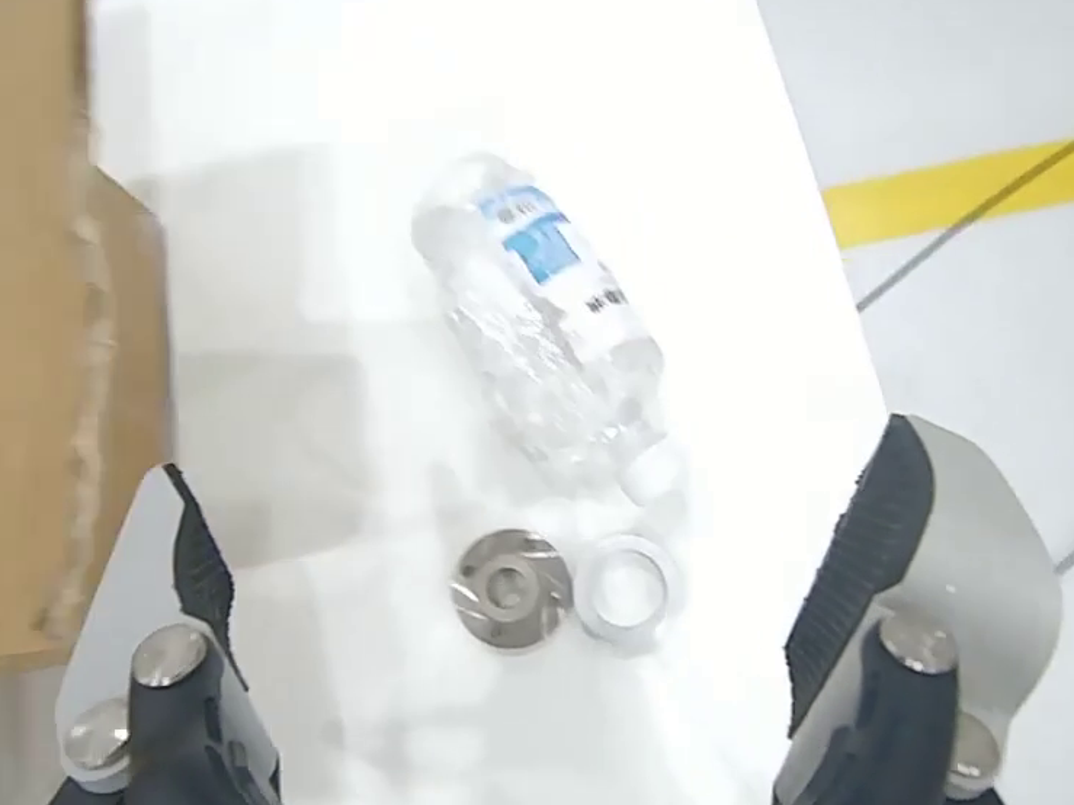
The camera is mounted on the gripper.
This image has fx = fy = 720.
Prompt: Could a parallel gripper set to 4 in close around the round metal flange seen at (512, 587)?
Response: yes

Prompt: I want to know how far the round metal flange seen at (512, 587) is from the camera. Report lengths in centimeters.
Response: The round metal flange seen at (512, 587) sits about 33.0 cm away.

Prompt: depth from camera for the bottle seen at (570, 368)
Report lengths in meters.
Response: The depth is 0.329 m.

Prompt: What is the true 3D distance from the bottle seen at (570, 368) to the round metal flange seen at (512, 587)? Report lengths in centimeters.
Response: Estimated: 10.4 cm.

